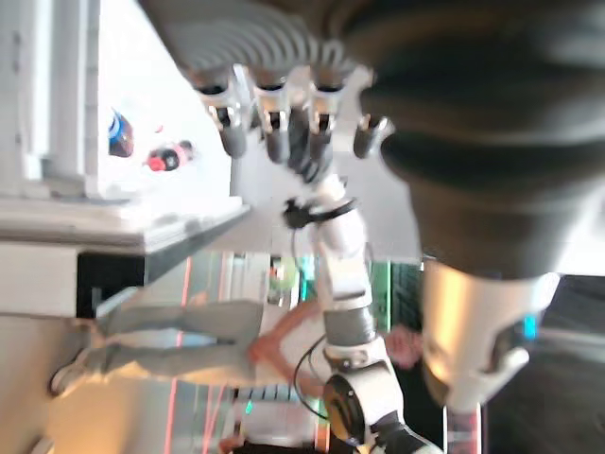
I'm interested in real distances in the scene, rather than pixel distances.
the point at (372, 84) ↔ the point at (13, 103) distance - 0.28 m.
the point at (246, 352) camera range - 1.12 m.
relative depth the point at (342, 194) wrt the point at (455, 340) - 0.23 m.
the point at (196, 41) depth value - 0.07 m.
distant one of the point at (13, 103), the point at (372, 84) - The point at (13, 103).
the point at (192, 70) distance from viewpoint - 0.08 m.
